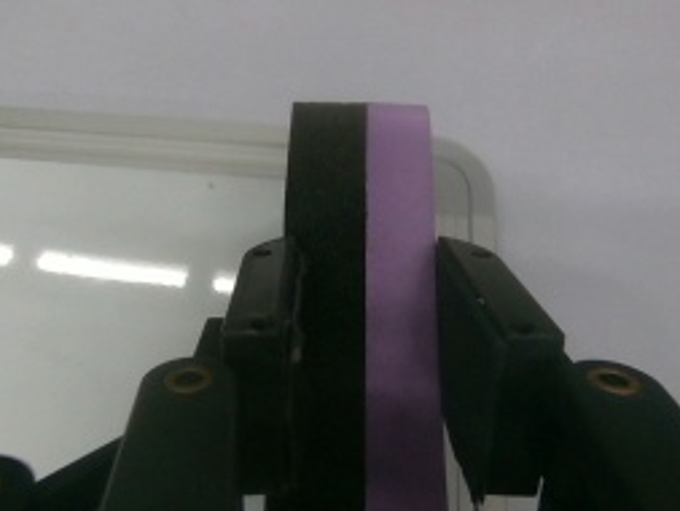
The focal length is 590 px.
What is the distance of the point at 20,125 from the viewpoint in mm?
171

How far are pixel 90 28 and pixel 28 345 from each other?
11.8cm

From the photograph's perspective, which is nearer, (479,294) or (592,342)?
(479,294)

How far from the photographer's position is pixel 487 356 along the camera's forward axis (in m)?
0.077

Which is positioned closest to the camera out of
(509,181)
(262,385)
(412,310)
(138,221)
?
(262,385)

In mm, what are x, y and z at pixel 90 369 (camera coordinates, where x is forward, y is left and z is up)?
(144, 63, -29)

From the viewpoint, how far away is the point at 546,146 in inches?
7.49

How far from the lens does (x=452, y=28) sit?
0.687 feet

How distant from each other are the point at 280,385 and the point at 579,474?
36 mm

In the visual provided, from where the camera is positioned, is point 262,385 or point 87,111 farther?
point 87,111

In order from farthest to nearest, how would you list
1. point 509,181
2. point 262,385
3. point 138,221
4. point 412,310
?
point 509,181
point 138,221
point 412,310
point 262,385

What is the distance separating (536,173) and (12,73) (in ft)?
0.579

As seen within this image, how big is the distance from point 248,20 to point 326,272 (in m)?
0.145

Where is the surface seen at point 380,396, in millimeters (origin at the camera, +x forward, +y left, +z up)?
(89, -6, -21)

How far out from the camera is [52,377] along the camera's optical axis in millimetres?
143

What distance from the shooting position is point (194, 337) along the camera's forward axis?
0.149 m

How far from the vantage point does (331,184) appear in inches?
3.96

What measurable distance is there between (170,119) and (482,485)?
138 mm

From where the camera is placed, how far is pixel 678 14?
21.7cm

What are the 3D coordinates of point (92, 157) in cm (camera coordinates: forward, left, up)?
(16.8, 7.3, 2.9)

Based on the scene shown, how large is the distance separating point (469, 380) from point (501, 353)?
0.035 feet

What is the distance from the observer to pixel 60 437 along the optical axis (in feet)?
0.450

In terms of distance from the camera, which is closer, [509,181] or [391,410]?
[391,410]
